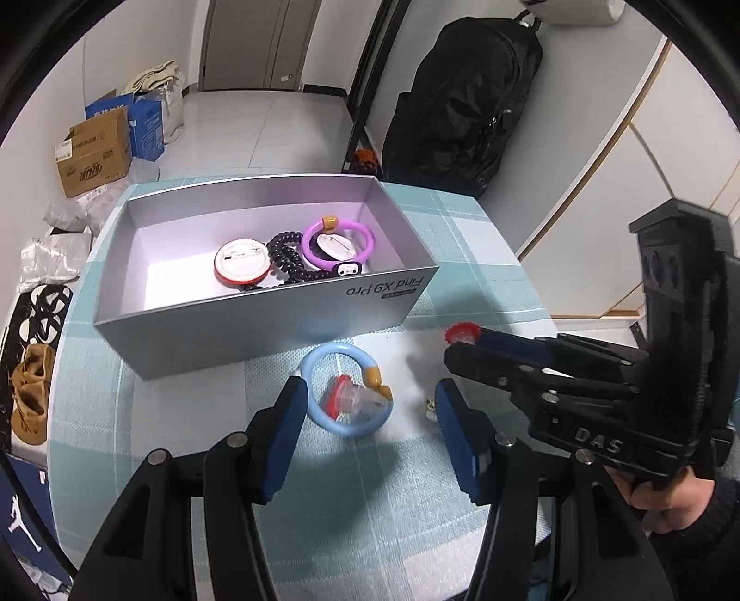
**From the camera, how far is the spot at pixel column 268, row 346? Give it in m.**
about 0.155 m

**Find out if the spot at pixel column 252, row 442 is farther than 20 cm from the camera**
no

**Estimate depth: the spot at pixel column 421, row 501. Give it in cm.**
about 13.7 cm

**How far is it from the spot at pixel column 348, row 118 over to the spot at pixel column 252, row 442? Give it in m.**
about 1.977 m

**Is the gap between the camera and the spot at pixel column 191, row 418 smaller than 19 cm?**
yes

